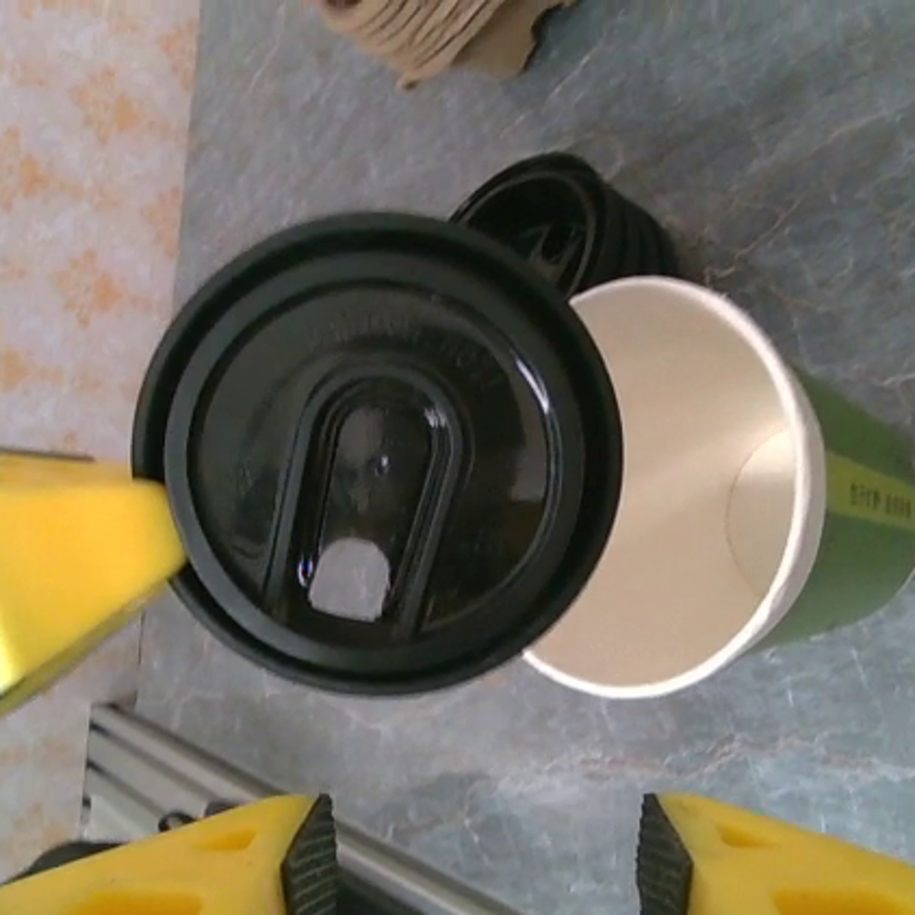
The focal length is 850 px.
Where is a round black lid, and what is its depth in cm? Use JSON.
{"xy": [376, 406], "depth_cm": 14.7}
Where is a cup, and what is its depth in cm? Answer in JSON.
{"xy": [775, 510], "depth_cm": 26.6}
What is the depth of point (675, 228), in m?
0.304
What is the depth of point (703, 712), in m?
0.282
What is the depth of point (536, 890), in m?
0.327
